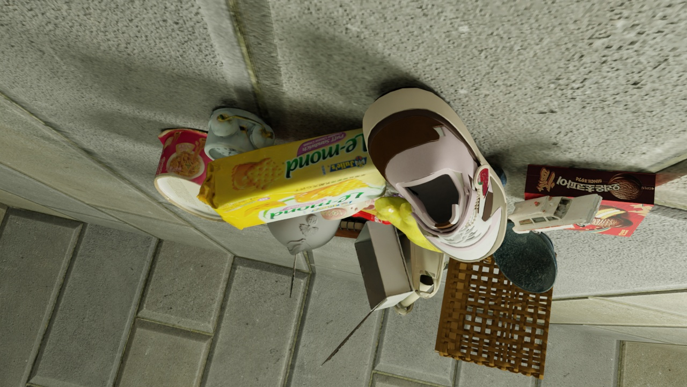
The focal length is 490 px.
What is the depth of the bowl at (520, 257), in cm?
86.8
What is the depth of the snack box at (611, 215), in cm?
63.1
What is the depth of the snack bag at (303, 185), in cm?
62.9
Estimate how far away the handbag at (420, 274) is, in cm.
107.2
